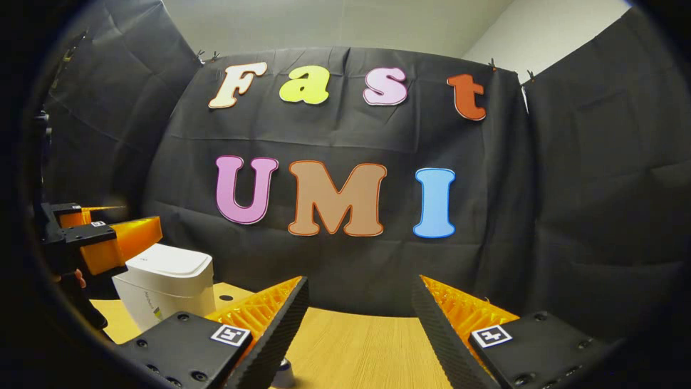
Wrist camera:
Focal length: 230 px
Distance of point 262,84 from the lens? The estimated depth of point 262,84 from the camera is 99.9 cm.
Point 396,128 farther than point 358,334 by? The depth offset of point 396,128 relative to point 358,334 is 27.0 cm.
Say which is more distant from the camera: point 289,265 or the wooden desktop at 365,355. Looking at point 289,265 and the wooden desktop at 365,355, the one further back is point 289,265.
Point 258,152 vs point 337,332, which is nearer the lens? Looking at point 258,152 and point 337,332, the camera sits closer to point 337,332.
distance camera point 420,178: Point 420,178 has a depth from the camera of 84.3 cm.
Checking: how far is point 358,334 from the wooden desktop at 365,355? Straight-line distance, point 358,334 to the wooden desktop at 365,355: 13.6 cm.
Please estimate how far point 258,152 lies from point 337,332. Point 258,152 and point 337,332 are 82.8 cm apart.
